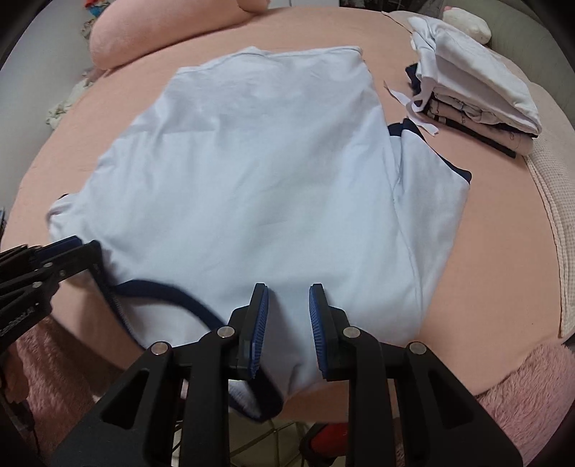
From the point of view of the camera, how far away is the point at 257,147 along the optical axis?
0.554 feet

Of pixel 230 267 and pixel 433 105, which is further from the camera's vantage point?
pixel 433 105

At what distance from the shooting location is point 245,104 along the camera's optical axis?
0.21 metres

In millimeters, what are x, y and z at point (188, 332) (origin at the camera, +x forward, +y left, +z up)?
(122, 62, -60)

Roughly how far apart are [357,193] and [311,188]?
3.2 cm

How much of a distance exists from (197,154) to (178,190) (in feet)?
0.13

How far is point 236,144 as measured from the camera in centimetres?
17.6

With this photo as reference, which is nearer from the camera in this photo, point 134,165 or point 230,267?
point 230,267

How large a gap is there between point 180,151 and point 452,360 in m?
0.29

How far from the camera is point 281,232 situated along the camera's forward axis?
13.8 cm

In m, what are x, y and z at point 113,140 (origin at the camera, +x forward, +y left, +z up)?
(0.237, 0.265, 0.148)

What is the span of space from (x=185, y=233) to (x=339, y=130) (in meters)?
0.15

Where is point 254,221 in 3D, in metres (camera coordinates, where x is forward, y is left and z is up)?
(0.140, 0.020, 0.010)

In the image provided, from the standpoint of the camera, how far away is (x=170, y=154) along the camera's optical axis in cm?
18.5

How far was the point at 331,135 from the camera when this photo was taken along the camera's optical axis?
6.65 inches

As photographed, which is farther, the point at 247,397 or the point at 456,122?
the point at 456,122

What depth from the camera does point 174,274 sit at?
0.14 meters

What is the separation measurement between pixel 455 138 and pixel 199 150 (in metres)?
0.28

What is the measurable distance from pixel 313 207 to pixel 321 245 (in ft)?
0.09

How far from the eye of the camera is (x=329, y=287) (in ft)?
0.40

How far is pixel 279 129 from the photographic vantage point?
0.18 metres
